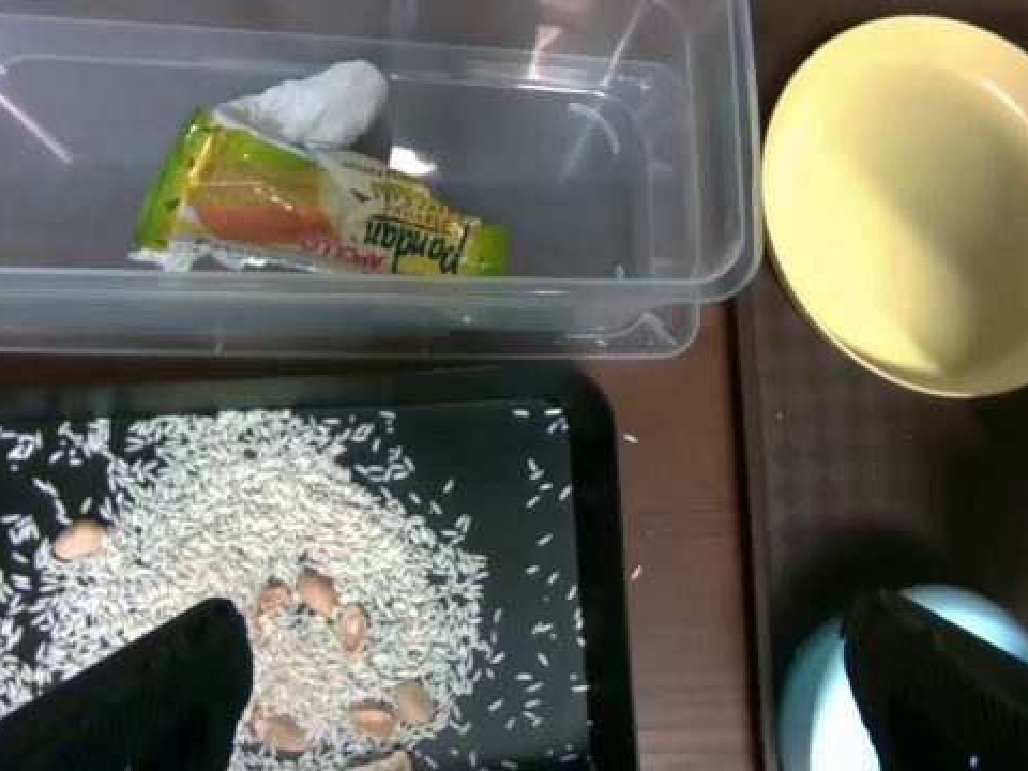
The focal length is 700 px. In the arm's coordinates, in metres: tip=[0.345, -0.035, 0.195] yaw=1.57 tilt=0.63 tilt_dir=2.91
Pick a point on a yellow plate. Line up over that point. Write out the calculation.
Yellow plate: at (943, 217)
Where the gripper would land: (458, 538)
Error right in the image ≈ 0.235 m
Error up in the image ≈ 0.155 m
Image right, in the arm's axes = (cos(yaw), sin(yaw)) = (cos(1.57), sin(1.57)) = (0.001, 1.000)
Image up, in the arm's axes = (-sin(yaw), cos(yaw)) = (-1.000, 0.001)
Move = error right × image right + error up × image up = 0.235 × (0.001, 1.000) + 0.155 × (-1.000, 0.001) = (-0.155, 0.235) m
New position = tip + move = (0.345, -0.035) + (-0.155, 0.235) = (0.190, 0.200) m
Length of the move = √((-0.155)² + 0.235²) = 0.282 m
Lined up to begin with (within 0.02 m)? 0.282 ≥ 0.02, so no
